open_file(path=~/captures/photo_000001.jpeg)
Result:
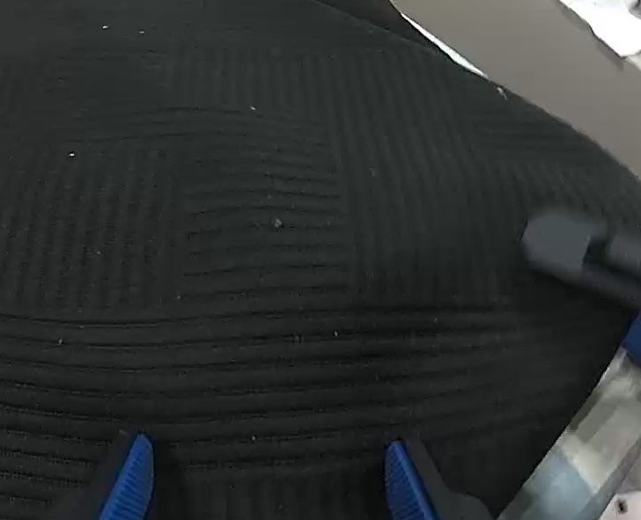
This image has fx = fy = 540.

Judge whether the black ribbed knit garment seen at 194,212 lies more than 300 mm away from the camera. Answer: no
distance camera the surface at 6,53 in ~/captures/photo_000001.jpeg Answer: around 182 mm
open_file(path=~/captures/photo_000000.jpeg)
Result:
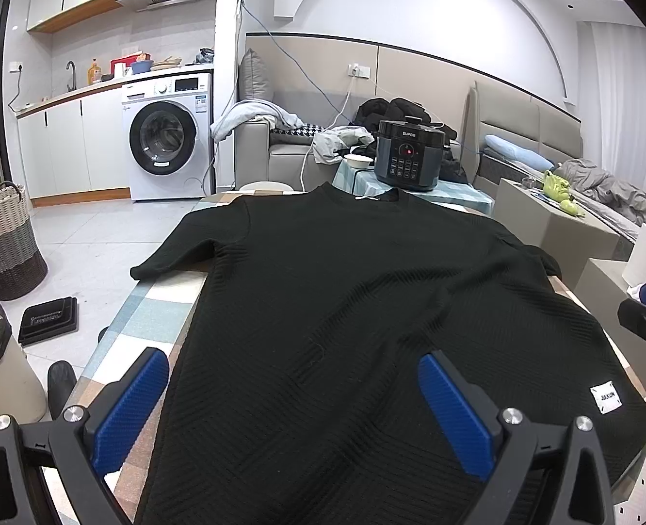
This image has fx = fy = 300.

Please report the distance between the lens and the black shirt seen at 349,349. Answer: around 319 mm
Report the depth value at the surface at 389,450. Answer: around 216 mm
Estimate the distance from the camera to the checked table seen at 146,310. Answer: around 338 mm
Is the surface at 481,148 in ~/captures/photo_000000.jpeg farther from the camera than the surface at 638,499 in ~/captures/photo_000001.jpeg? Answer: yes
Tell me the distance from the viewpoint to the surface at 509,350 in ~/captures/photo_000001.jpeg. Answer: around 145 mm
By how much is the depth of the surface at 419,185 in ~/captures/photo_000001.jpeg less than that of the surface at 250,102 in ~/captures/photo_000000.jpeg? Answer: 1461 mm
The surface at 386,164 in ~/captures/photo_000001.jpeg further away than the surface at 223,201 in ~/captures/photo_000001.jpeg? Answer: yes
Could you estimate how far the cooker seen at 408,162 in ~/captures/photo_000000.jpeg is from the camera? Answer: around 1178 mm
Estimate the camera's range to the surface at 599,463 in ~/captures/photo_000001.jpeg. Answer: around 169 mm
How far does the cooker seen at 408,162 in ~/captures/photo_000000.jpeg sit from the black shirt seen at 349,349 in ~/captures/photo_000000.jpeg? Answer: around 1052 mm
